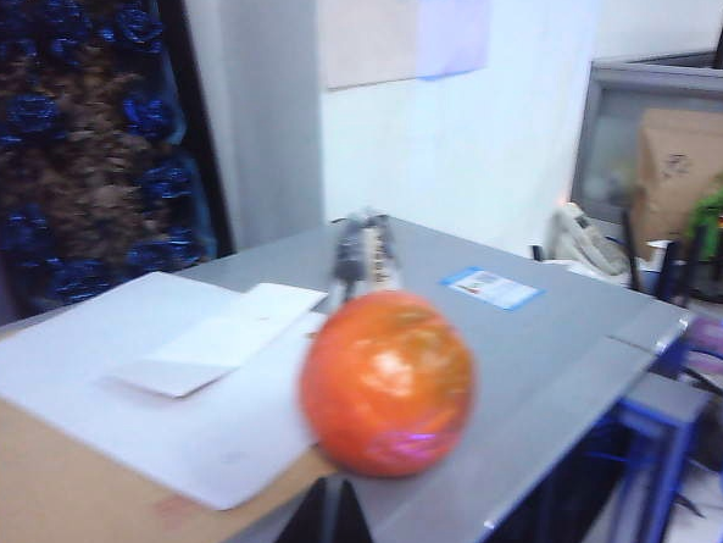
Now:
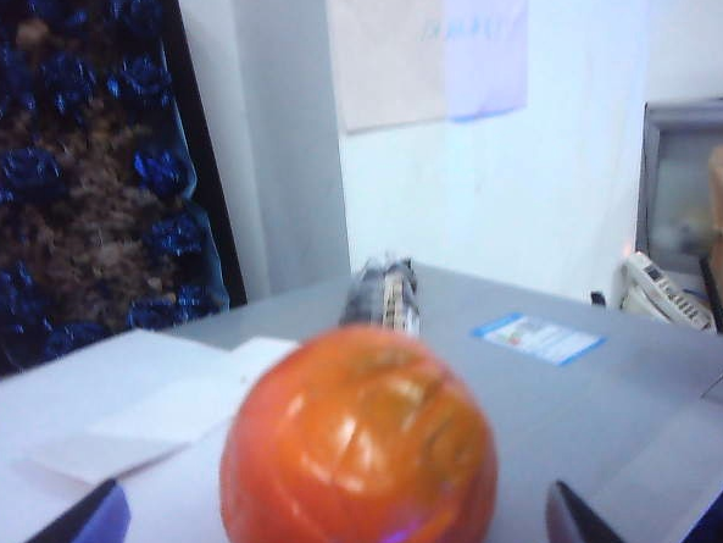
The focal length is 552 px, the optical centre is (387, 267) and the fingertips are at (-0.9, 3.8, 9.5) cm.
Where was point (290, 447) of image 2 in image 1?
[356, 370]
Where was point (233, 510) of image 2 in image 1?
[315, 407]
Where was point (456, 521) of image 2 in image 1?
[457, 414]
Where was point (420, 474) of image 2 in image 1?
[436, 386]
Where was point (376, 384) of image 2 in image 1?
[407, 333]
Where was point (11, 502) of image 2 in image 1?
[107, 409]
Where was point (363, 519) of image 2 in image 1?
[405, 411]
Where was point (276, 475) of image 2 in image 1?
[348, 386]
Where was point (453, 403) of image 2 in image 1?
[456, 344]
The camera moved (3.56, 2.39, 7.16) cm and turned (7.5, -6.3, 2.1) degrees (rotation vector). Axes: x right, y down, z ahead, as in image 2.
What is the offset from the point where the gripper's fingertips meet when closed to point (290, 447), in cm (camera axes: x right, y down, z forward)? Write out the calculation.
In image 1: (356, 370)
Lens distortion: small
With the camera's turn undone = (356, 370) rotated by (-7.5, 6.3, -2.1) degrees = (422, 447)
Shift in x = 422 - 290 = 132 px
Pixels from centre = 422 - 387 = 35 px
Depth = (focal length · move right - pixels from centre · move ahead) / shift = (552 · 3.56 - 35 · 7.16) / 132 = (1965.12 - 250.6) / 132 = 1714.52 / 132 = 13.0 cm
Right of the camera = (x - centre x) · depth / focal length = (290 - 387) · 13.0 / 552 = -2.3 cm
Down from the camera = (y - centre y) · depth / focal length = (447 - 267) · 13.0 / 552 = 4.2 cm
Offset = (right, down, depth) - fingertips = (-2.3, 4.2, 13.0) - (-0.9, 3.8, 9.5) = (-1.4, 0.4, 3.5) cm
Between the fingers? no
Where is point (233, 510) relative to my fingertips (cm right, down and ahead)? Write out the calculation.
In image 1: (315, 407)
Lens distortion: small
With the camera's turn undone = (315, 407) rotated by (-7.5, 6.3, -2.1) degrees = (381, 487)
Shift in x = 381 - 233 = 148 px
Pixels from centre = 381 - 387 = -6 px
Depth = (focal length · move right - pixels from centre · move ahead) / shift = (552 · 3.56 - (-6) · 7.16) / 148 = (1965.12 - (-42.96)) / 148 = 2008.08 / 148 = 13.6 cm
Right of the camera = (x - centre x) · depth / focal length = (233 - 387) · 13.6 / 552 = -3.8 cm
Down from the camera = (y - centre y) · depth / focal length = (510 - 267) · 13.6 / 552 = 6.0 cm
Offset = (right, down, depth) - fingertips = (-3.8, 6.0, 13.6) - (-0.9, 3.8, 9.5) = (-2.9, 2.2, 4.1) cm
Between the fingers? no
